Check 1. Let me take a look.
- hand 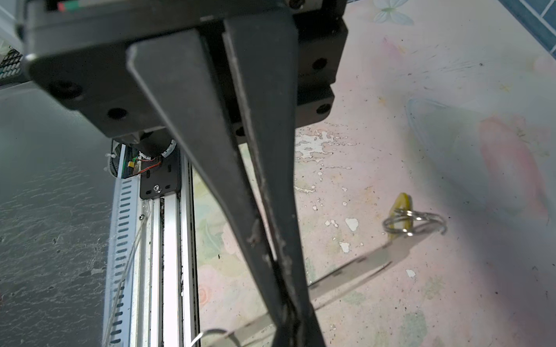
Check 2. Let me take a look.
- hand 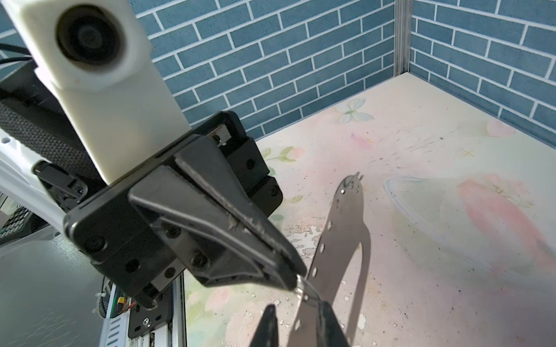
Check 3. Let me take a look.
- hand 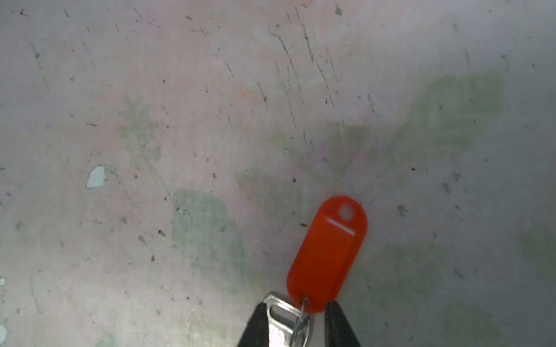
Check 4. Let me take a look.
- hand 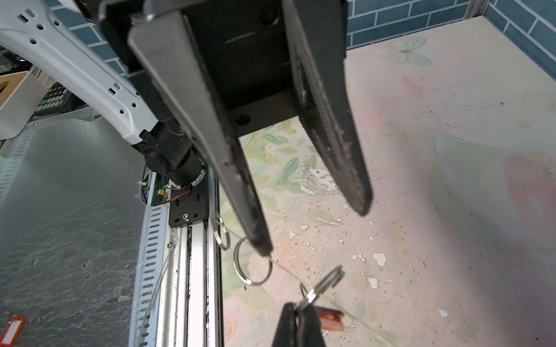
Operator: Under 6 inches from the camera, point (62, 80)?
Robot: No
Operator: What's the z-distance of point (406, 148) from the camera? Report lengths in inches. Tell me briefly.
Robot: The camera depth at point (406, 148) is 19.1 inches.
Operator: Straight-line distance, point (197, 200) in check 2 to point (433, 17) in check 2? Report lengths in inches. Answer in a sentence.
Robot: The direct distance between point (197, 200) in check 2 and point (433, 17) in check 2 works out to 29.8 inches.
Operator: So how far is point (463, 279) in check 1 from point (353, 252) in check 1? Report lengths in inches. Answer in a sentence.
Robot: The direct distance between point (463, 279) in check 1 and point (353, 252) in check 1 works out to 5.8 inches.
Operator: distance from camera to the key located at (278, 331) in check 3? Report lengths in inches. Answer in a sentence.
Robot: The distance between the lens and the key located at (278, 331) in check 3 is 4.6 inches.
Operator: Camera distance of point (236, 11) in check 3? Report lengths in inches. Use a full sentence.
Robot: The distance between the camera and point (236, 11) in check 3 comes out to 5.0 inches.
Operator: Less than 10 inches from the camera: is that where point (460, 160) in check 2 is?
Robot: No
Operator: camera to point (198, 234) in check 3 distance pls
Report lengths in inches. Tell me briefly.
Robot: Point (198, 234) in check 3 sits 5.0 inches from the camera.
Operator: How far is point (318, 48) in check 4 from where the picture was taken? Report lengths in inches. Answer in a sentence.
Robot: The image puts point (318, 48) in check 4 at a depth of 3.4 inches.
